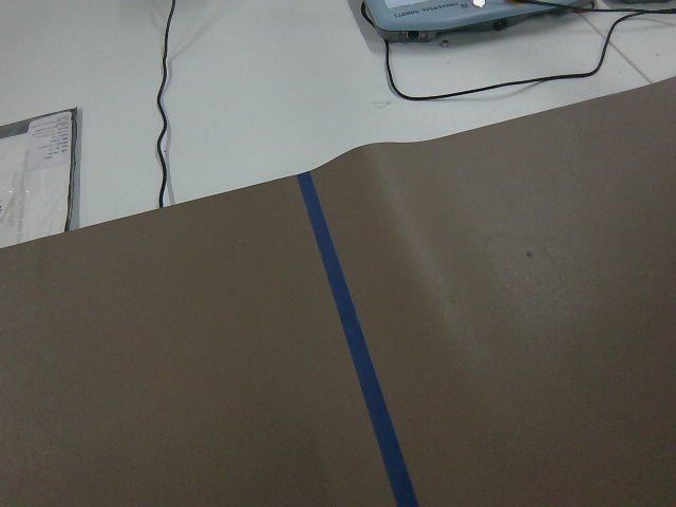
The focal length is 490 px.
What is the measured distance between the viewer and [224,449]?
0.848 ft

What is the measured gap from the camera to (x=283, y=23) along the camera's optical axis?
26.29 inches

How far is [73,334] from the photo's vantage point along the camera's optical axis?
1.000 ft

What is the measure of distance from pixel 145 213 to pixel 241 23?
433 millimetres

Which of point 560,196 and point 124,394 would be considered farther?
point 560,196

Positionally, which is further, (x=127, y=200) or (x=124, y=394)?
(x=127, y=200)

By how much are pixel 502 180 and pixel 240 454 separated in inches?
9.69

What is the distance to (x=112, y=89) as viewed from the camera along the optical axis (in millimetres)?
614

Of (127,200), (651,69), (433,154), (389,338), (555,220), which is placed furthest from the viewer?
(651,69)

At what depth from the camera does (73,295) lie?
321 mm

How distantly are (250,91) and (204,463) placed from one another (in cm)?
45.7

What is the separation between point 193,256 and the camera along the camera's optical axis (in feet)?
1.085

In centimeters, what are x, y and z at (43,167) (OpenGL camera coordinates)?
(-32.4, 9.8, -54.0)

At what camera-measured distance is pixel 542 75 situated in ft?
1.862

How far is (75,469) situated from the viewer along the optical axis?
0.259m

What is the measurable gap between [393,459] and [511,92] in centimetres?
45.4

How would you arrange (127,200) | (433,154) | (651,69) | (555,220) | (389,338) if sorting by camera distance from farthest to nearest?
(651,69)
(127,200)
(433,154)
(555,220)
(389,338)

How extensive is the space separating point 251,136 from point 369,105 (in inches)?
5.43

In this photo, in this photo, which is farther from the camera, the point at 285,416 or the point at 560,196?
the point at 560,196

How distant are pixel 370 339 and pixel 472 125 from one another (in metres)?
0.335

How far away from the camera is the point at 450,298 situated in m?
0.297

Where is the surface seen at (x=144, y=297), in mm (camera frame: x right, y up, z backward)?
(-125, -26, -316)

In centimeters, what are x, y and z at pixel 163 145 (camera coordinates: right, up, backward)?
(-19.6, 12.5, -55.0)
